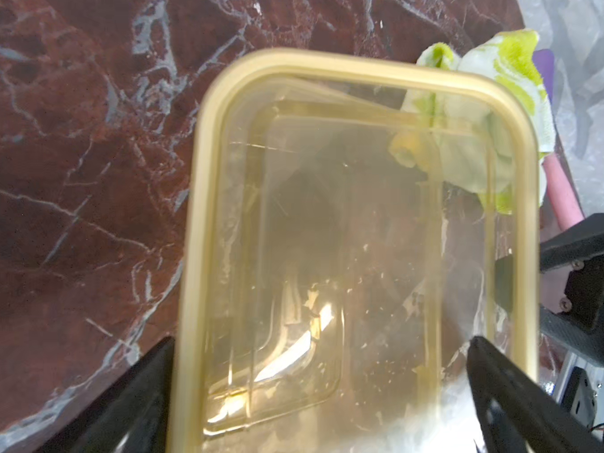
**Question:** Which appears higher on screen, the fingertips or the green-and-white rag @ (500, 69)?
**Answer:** The green-and-white rag @ (500, 69) is higher in the image.

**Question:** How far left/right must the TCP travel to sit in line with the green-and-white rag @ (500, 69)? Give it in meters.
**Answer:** Around 0.140 meters to the right.

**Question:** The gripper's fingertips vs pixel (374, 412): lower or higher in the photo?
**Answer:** The gripper's fingertips are higher in the photo.

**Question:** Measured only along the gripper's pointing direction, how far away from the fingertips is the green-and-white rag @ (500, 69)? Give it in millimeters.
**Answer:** Approximately 193 millimeters.

